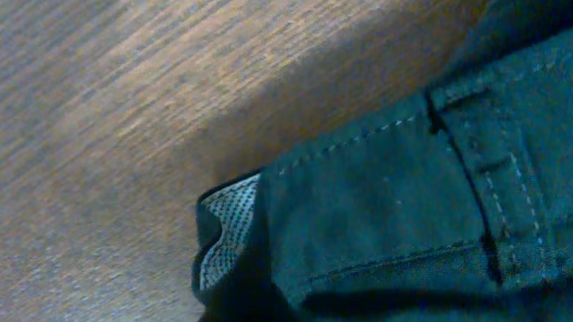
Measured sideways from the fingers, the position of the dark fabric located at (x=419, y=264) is 47 mm to the right.
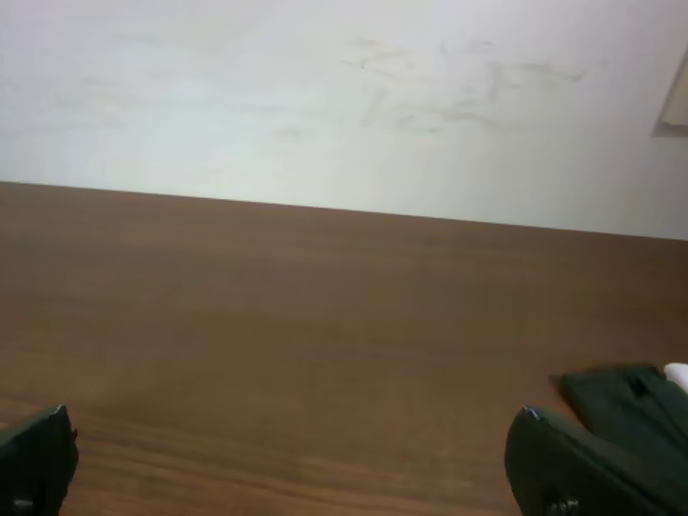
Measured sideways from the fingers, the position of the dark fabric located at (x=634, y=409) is 229 mm to the right.
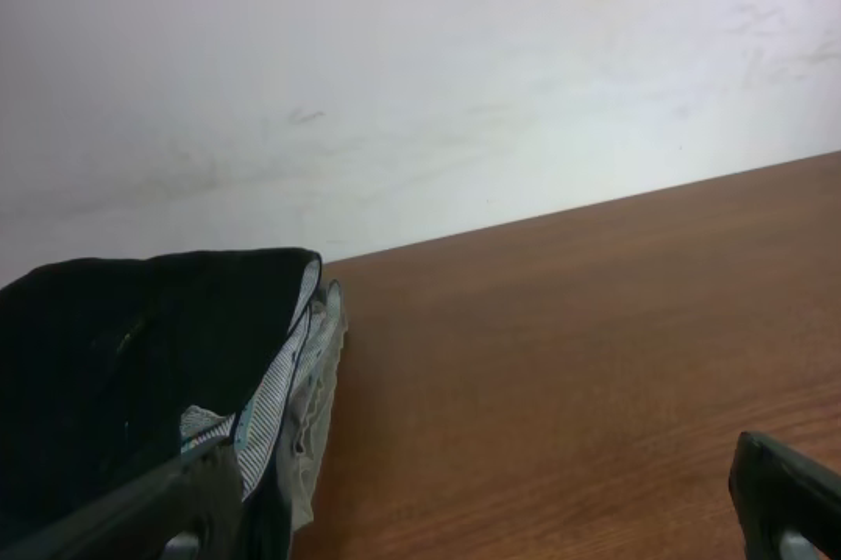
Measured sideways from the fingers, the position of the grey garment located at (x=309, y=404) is 122 mm to the left.
